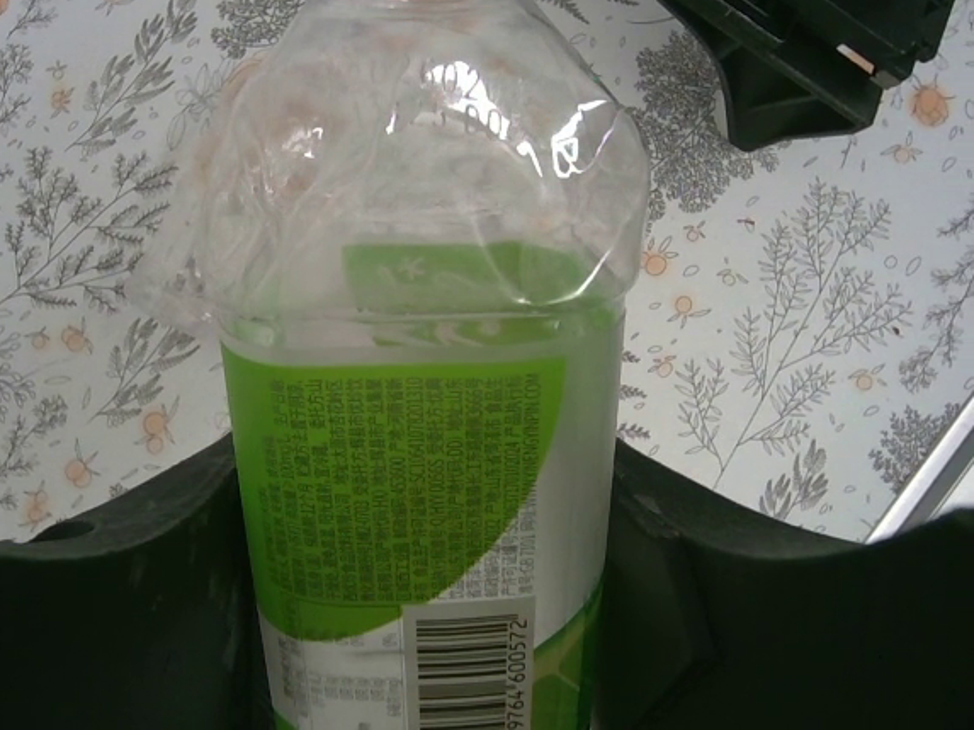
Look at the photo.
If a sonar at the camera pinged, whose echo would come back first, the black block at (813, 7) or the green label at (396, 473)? The green label.
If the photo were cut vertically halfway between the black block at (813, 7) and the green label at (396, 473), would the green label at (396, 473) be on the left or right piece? Left.
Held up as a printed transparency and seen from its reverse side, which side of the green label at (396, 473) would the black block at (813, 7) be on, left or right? Left.
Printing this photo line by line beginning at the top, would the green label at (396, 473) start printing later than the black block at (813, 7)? Yes.
